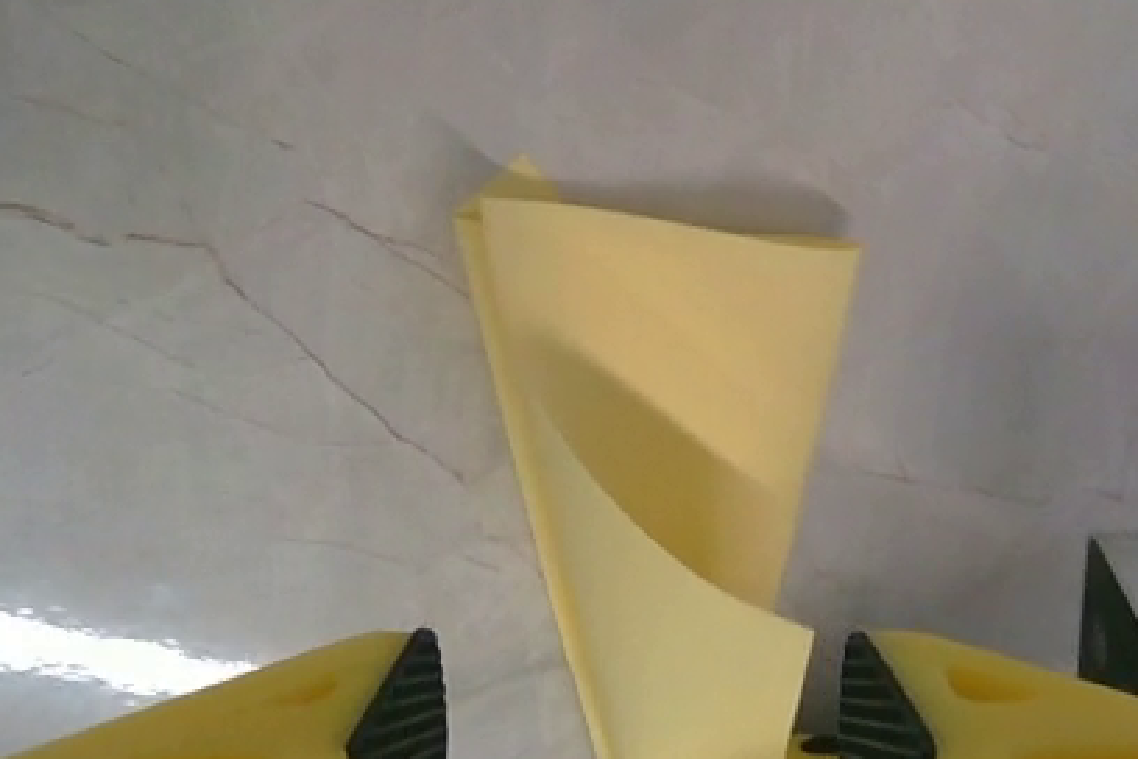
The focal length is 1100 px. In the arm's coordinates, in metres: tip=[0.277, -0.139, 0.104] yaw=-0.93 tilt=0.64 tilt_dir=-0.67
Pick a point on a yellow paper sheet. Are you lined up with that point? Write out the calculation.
Yellow paper sheet: pixel (662, 352)
Spot straight below the gripper: (287, 372)
Gap right in the picture ≈ 0.064 m
Gap up in the picture ≈ -0.011 m
Picture right, in the arm's axes = (cos(yaw), sin(yaw)) = (cos(-0.93), sin(-0.93)) = (0.598, -0.802)
Picture up, in the arm's axes = (-sin(yaw), cos(yaw)) = (0.802, 0.598)
Move = gap right · picture right + gap up · picture up = 0.064 · (0.598, -0.802) + (-0.011) · (0.802, 0.598) = (0.029, -0.058) m
Target = tip + move = (0.277, -0.139) + (0.029, -0.058) = (0.306, -0.197) m
Distance to move = √(0.029² + (-0.058)²) = 0.065 m
Lined up (within 0.02 m)? 0.065 ≥ 0.02, so no
